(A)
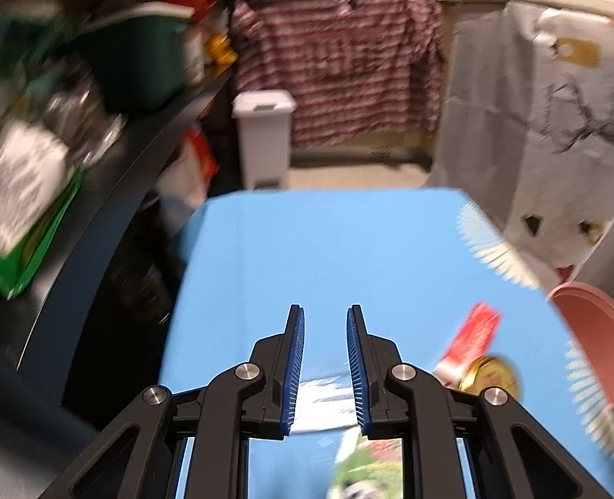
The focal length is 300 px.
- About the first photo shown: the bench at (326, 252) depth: 393 mm
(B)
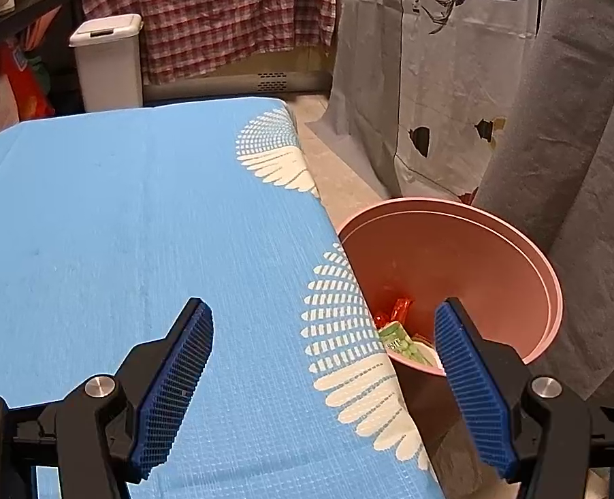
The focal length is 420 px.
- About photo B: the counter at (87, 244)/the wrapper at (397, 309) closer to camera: The counter
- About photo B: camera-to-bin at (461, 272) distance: 515 mm
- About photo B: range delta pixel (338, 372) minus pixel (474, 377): 182 mm
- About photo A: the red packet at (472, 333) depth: 263 mm
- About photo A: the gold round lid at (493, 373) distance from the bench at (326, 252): 247 mm
